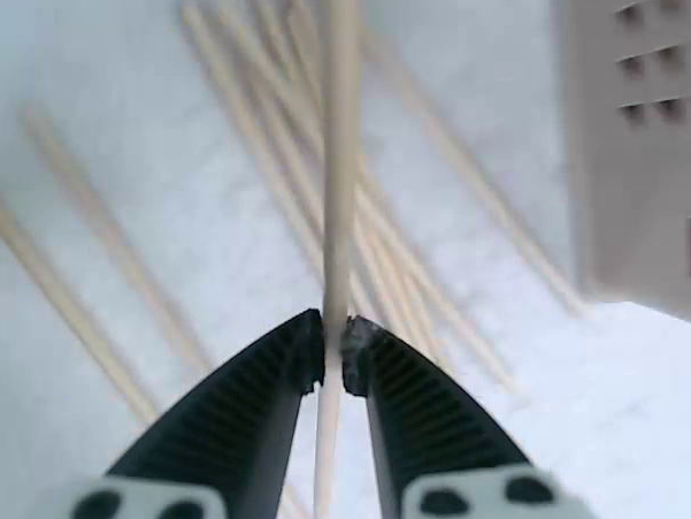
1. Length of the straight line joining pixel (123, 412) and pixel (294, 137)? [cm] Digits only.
13.0
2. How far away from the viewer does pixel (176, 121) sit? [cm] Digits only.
19.7
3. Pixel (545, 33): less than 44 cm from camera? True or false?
true
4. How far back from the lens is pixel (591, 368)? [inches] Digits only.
10.4
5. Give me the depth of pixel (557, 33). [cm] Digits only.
22.7
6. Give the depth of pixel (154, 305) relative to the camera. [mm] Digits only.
205
